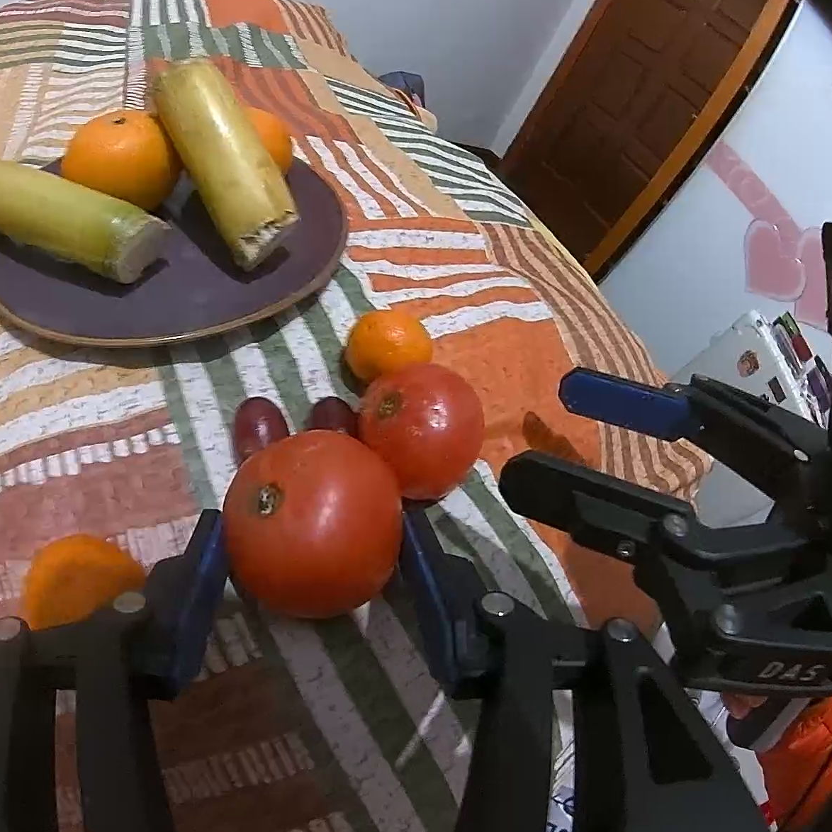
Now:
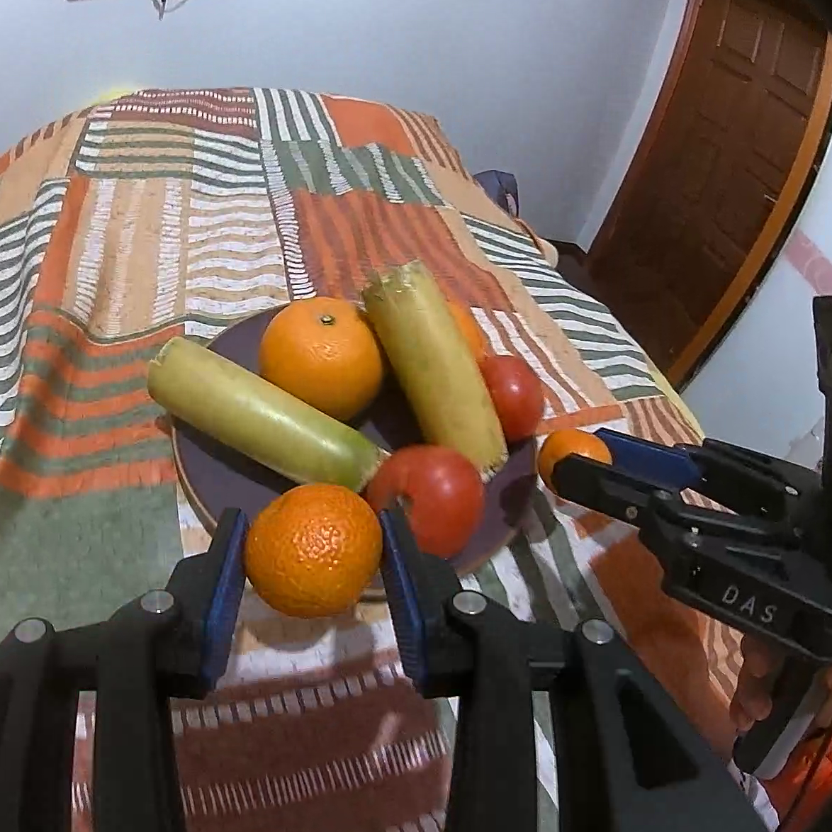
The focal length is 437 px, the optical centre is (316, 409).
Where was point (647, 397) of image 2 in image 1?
[513, 225]
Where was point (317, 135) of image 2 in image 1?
[186, 18]
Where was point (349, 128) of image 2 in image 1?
[223, 12]
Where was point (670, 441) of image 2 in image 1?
[544, 271]
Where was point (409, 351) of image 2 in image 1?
[185, 129]
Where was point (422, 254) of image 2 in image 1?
[271, 104]
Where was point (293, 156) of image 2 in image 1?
[158, 36]
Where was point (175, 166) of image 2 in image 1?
[40, 54]
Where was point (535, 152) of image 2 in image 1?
[448, 57]
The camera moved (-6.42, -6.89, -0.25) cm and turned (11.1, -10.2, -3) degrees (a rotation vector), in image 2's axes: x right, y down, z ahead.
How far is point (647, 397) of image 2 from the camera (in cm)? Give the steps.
In image 1: (513, 225)
Lens distortion: too large to triangulate
Depth by eye: about 29.3 cm
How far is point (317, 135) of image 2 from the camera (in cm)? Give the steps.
In image 1: (186, 18)
Lens distortion: too large to triangulate
Depth by eye: about 46.4 cm
